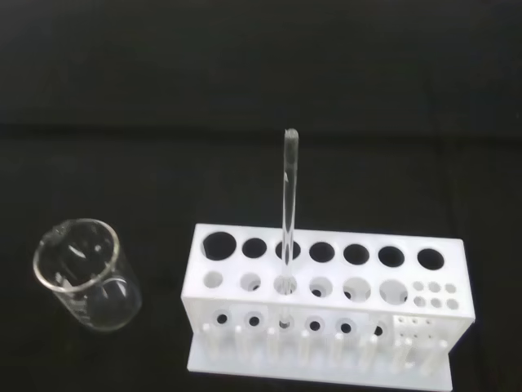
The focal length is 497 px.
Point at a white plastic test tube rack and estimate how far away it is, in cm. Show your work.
Location: (326, 306)
Endpoints: (181, 298), (474, 316)
Size in the image = √((474 - 181)² + (316 - 298)²) = 294 px
Physical size ≈ 22.5 cm
Depth = focal length × physical size / size in the image = 497 × 22.5 / 294 = 38.0 cm
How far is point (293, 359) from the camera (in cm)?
44.4
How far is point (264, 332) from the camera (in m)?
0.46
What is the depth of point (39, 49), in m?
0.73
